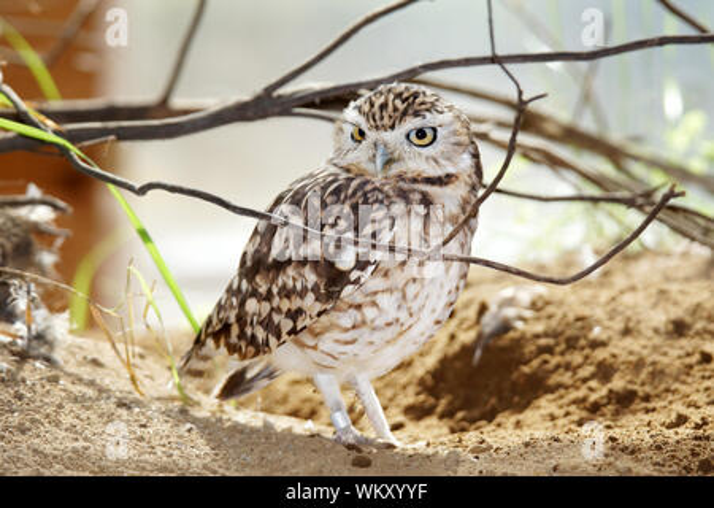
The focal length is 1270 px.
How far into the scene is the surface at (443, 375), counting from the camera? No need to be exact.

About 98 cm.

distance camera the burrowing owl @ (348, 278)
No need to be exact.

About 76 cm.

Need depth of the surface at (248, 342) from the camera. No need to be exact.

About 81 cm.

Estimate how far from the lens the surface at (302, 219) is. No need to be exact.

About 78 cm.

Please report the distance between the lens and the surface at (459, 146). No need to be exact.

About 78 cm.

